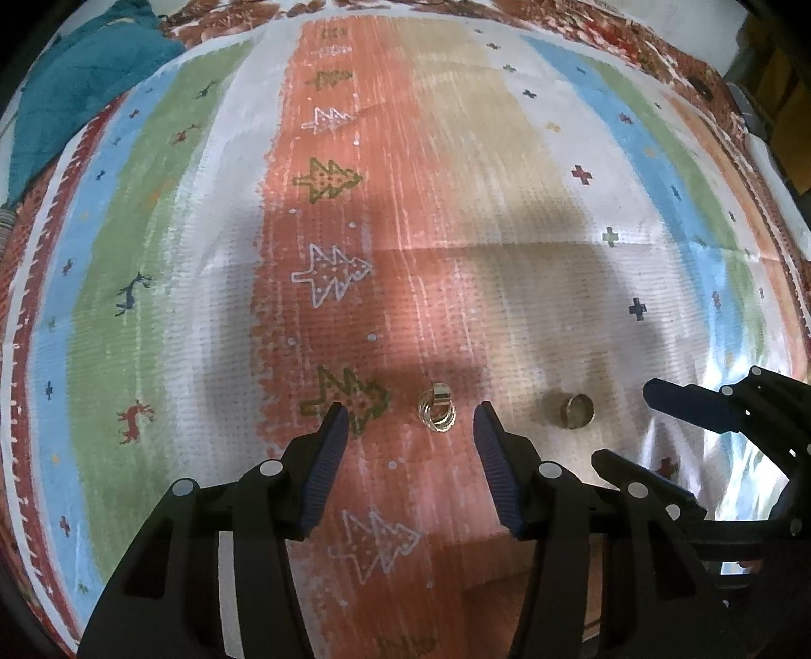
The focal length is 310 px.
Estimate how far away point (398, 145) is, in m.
0.187
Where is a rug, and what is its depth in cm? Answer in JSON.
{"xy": [507, 152], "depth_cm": 19.5}
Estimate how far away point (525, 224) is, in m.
0.179
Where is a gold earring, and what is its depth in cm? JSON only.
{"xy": [435, 415], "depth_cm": 14.3}
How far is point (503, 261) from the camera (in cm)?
17.0
